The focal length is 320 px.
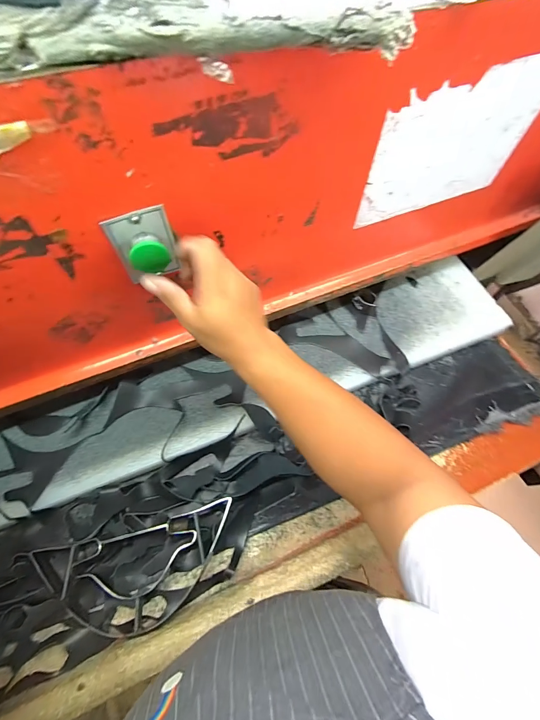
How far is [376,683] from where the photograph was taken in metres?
0.194

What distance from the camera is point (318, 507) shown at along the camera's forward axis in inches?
18.93

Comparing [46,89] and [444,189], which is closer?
[46,89]

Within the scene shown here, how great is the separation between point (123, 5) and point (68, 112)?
0.079 meters

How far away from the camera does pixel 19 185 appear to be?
10.08 inches

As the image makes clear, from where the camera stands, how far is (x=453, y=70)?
319mm

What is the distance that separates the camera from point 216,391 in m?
0.541

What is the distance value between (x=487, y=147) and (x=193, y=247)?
0.432m

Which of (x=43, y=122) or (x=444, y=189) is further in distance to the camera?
(x=444, y=189)

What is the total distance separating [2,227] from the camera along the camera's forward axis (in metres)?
0.275

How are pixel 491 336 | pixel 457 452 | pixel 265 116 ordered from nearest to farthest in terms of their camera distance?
1. pixel 265 116
2. pixel 457 452
3. pixel 491 336

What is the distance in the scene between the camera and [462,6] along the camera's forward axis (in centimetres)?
27.3

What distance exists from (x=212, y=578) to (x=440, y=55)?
636 mm

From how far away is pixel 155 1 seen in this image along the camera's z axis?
224mm

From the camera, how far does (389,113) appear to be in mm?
333

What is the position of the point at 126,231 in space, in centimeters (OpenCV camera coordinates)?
(-14.4, -12.8, 32.4)

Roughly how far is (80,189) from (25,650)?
52.9 centimetres

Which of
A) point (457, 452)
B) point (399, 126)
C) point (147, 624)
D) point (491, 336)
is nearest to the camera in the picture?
point (399, 126)

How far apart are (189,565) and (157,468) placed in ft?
0.458

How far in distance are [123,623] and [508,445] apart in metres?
0.621

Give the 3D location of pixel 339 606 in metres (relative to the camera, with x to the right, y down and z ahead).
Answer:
(0.056, 0.197, 0.259)

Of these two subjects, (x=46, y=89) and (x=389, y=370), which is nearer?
(x=46, y=89)

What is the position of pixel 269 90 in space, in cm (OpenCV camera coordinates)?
(0.0, -22.5, 27.0)
